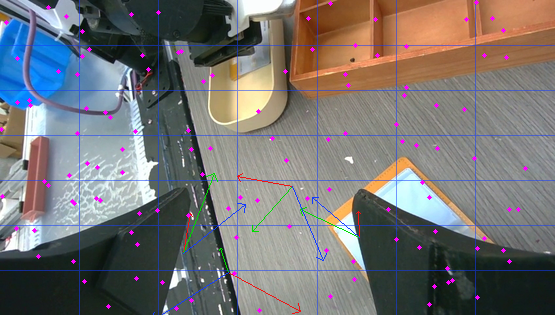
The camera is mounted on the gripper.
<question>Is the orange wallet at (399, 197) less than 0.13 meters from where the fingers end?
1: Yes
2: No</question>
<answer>2</answer>
